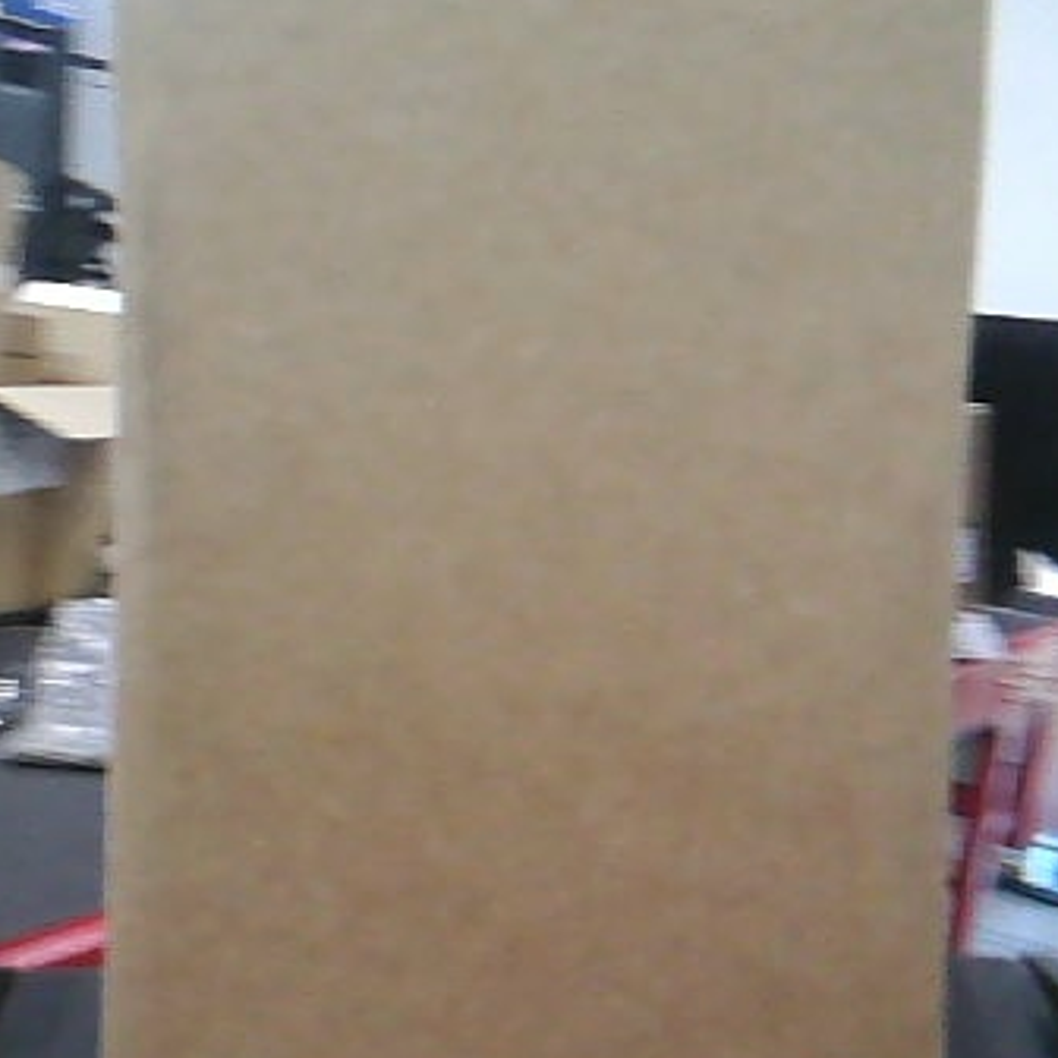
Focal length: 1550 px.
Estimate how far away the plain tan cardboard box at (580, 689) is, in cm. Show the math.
True size ≈ 4.9 cm
Opposite edges: (122, 682), (947, 695)
Size in the image = √((947 − 122)² + (695 − 682)²) = 825 px
Depth = focal length × true size ÷ size in the image = 1550 × 4.9 ÷ 825 = 9.2 cm
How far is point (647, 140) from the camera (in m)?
0.089
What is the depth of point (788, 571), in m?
0.089
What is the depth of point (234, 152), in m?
0.089
